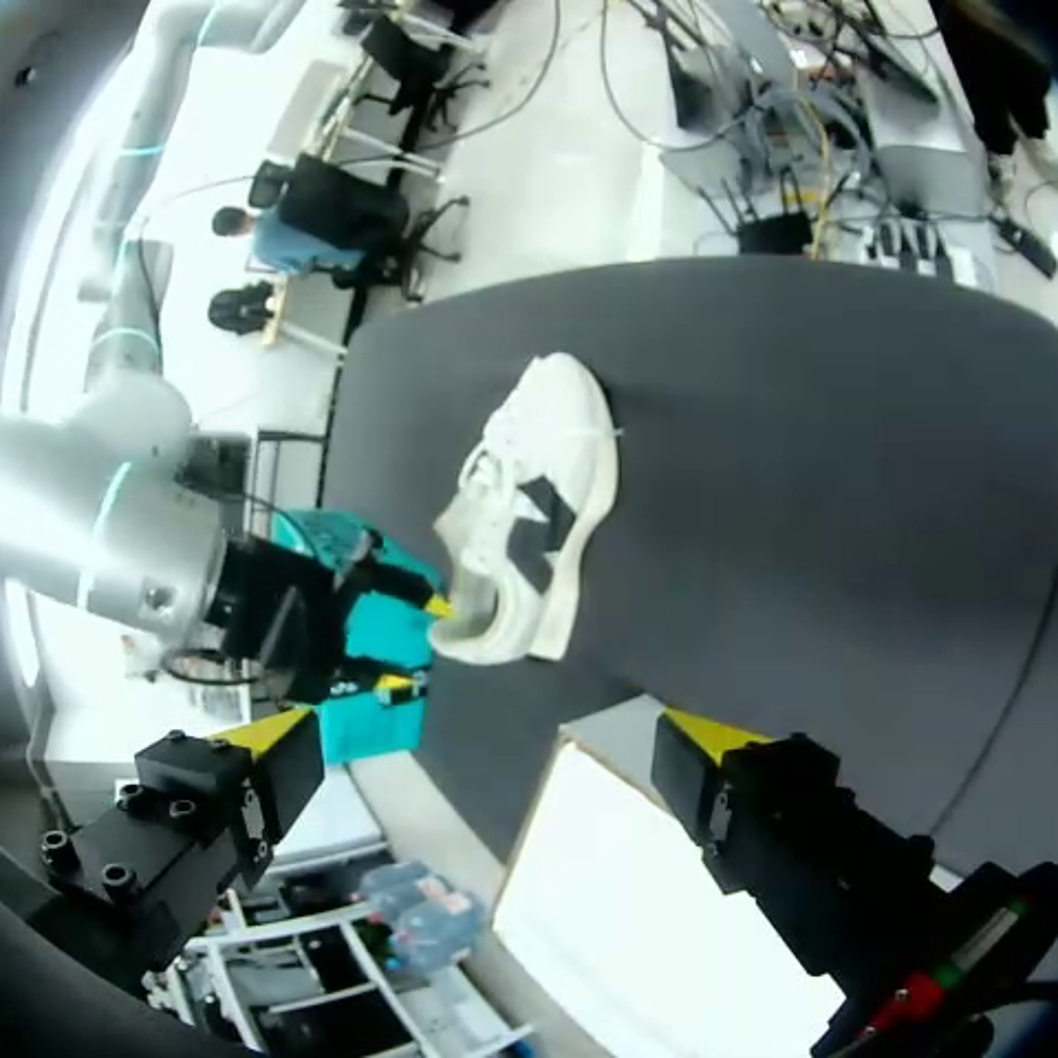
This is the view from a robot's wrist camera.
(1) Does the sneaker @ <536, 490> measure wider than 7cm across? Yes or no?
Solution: Yes.
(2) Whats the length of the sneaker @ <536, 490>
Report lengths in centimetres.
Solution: 27.8
